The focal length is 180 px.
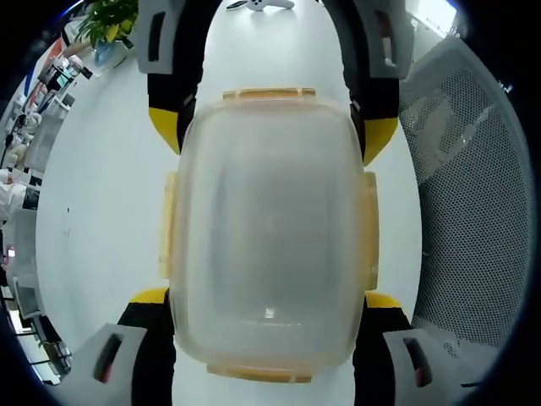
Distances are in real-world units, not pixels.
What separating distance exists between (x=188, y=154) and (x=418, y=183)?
23.4cm

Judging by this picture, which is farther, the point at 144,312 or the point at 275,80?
the point at 275,80

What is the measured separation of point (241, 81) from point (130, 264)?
272 millimetres

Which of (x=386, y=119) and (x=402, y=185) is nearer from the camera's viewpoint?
(x=386, y=119)

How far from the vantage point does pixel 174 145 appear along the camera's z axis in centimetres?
9.8

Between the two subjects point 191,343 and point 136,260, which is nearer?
point 191,343

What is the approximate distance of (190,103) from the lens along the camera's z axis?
8.3 cm

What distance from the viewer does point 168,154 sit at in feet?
0.59

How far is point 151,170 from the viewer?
7.06 inches

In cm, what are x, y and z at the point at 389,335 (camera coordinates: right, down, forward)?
(4.9, 5.0, 4.6)

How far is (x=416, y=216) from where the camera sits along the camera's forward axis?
0.15 meters

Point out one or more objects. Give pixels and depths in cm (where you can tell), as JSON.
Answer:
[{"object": "green plant", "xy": [110, 21]}, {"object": "grey mesh chair", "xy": [465, 186]}, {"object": "white table", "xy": [101, 194]}, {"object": "clear plastic food container", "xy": [269, 228]}, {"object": "side latch", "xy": [166, 224], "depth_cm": 9.7}]

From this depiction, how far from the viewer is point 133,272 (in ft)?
0.52

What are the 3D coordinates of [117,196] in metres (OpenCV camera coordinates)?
(-0.204, -0.017, 0.180)

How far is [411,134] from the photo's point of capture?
183 mm

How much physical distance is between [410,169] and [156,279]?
310mm

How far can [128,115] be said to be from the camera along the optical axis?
210mm

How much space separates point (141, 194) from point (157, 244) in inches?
2.59
